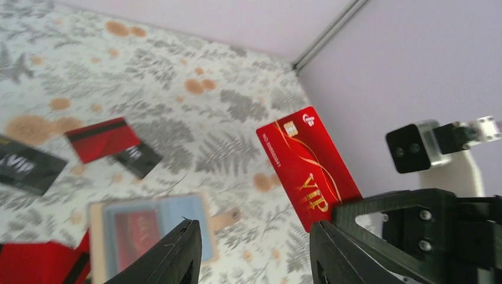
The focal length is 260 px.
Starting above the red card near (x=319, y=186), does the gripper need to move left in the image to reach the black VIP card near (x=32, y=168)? Yes
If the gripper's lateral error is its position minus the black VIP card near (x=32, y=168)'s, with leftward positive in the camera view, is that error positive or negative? Negative
